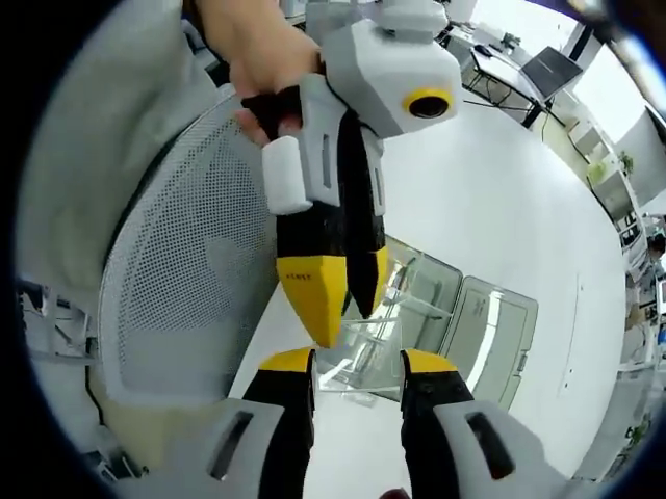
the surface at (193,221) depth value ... 18 cm
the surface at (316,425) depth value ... 20 cm
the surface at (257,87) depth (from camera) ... 9 cm
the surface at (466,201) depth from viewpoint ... 32 cm
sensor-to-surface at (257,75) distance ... 9 cm
